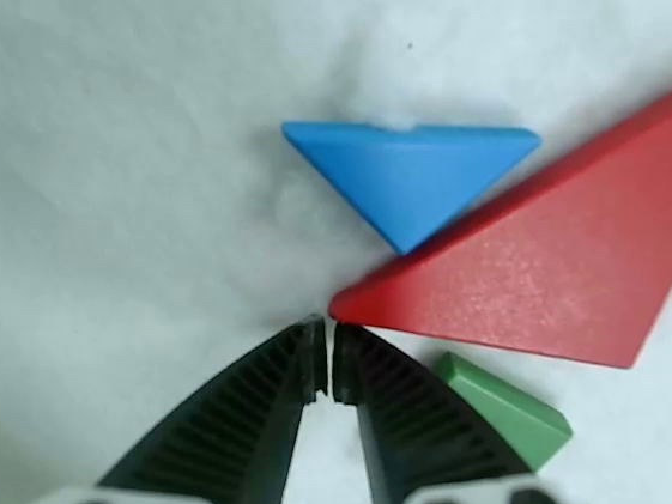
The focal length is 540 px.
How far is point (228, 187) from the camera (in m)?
0.111
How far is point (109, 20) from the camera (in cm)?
9.9
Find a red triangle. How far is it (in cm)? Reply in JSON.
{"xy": [561, 268], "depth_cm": 11.1}
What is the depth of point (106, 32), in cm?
9.9
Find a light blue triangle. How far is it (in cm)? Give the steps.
Location: (412, 174)
Edges: (407, 252), (411, 129)
Span in pixels = sqrt((411 - 407)^2 + (252 - 129)^2) = 123 px
Physical span ≈ 2.4 cm
Distance from the camera = focal length * physical span / span in pixels = 540 * 2.4 / 123 = 10.5 cm
